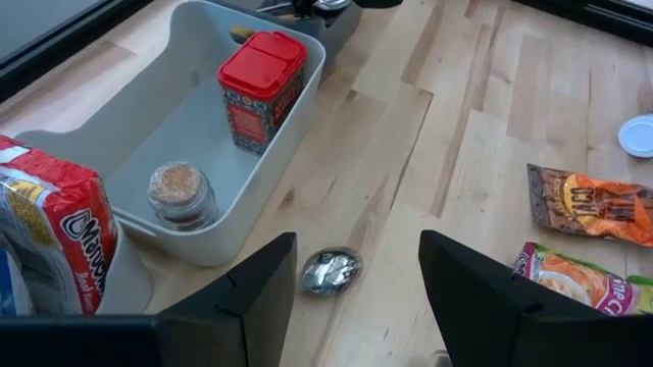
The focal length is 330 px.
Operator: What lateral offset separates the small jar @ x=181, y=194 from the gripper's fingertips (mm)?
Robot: 102 mm to the left
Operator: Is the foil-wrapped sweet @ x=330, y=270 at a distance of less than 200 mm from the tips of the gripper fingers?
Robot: yes
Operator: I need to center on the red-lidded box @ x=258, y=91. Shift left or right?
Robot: left
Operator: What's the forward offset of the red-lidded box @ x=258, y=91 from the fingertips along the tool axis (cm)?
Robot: 14.3 cm
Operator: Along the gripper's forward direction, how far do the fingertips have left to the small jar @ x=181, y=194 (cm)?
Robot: 9.2 cm
